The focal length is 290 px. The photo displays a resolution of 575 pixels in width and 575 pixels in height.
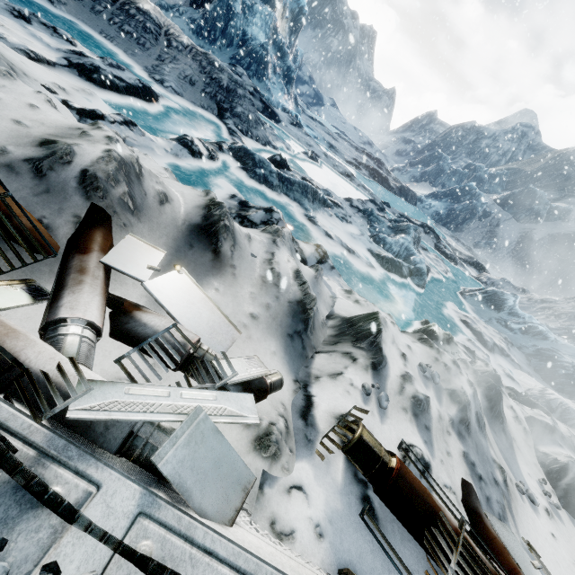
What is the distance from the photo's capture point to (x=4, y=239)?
5.65 feet

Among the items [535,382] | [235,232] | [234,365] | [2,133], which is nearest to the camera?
[234,365]

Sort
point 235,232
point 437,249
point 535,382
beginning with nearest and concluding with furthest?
point 235,232, point 535,382, point 437,249

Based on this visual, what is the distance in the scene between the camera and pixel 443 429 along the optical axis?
306 cm

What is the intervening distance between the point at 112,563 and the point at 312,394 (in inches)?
73.7

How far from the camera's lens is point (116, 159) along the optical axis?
276 centimetres

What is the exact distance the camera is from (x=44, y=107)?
9.64 ft

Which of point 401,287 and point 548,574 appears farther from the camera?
point 401,287

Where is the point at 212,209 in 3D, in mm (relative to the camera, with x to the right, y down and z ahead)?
(-933, -967, 3576)

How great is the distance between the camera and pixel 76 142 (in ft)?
8.70

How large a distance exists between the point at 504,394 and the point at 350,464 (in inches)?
178

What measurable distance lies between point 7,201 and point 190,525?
2.21 meters

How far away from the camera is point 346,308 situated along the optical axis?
515cm

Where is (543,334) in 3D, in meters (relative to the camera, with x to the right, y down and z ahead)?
(10.76, 1.99, 12.10)

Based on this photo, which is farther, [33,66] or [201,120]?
[201,120]

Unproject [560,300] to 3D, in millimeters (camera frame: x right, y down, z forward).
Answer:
(17917, 856, 18891)

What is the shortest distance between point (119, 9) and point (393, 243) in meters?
13.9

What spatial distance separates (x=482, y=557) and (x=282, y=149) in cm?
1540

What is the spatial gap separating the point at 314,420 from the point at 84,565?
1.73 meters

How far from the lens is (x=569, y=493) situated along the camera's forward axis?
3973 millimetres

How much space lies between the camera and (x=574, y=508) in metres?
3.91

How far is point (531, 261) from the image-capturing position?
35.4 meters
